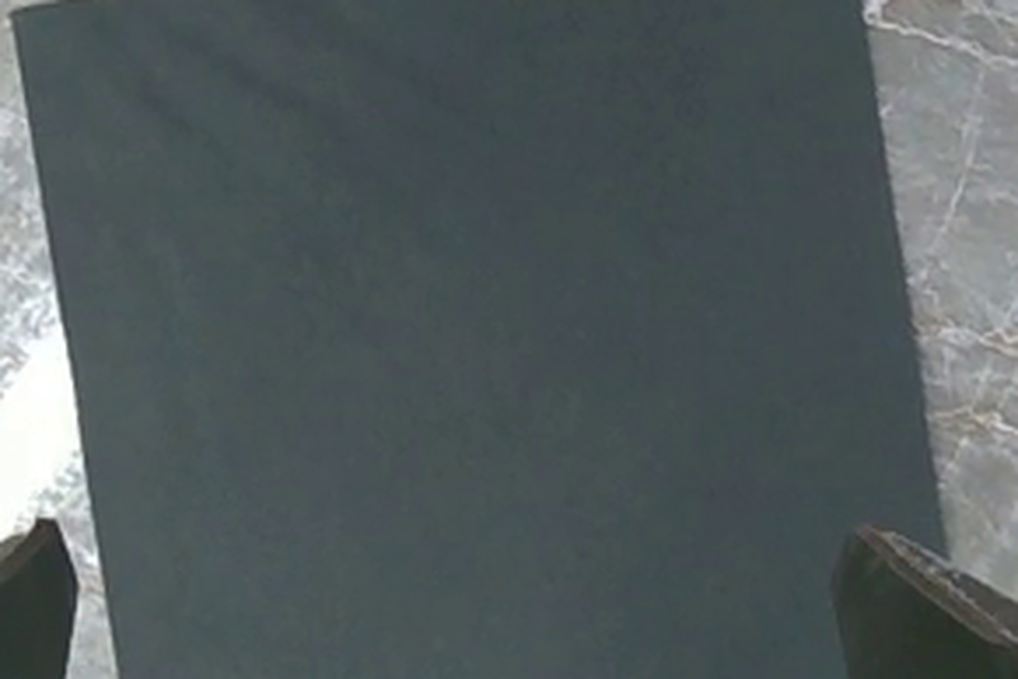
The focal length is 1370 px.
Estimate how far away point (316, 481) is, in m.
0.330
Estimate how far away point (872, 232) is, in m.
0.315
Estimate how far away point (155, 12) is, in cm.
33.1
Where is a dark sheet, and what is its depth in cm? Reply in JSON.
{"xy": [488, 320], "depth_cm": 32.5}
